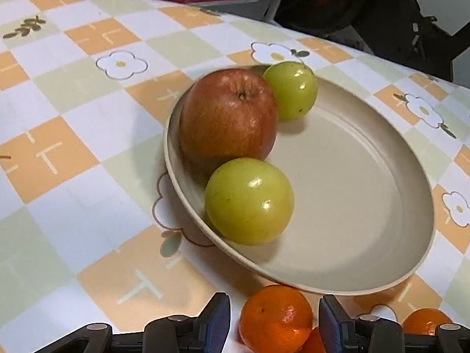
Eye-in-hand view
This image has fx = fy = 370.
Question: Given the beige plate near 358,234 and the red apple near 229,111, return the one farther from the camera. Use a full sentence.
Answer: Of the beige plate near 358,234 and the red apple near 229,111, the one with the larger depth is the beige plate.

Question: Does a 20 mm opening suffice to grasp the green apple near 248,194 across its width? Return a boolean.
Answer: False

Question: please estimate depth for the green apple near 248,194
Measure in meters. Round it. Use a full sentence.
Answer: The distance between the lens and the green apple near 248,194 is 0.18 m.

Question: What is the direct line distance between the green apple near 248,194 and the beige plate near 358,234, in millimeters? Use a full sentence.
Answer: The distance from the green apple near 248,194 to the beige plate near 358,234 is 98 mm.

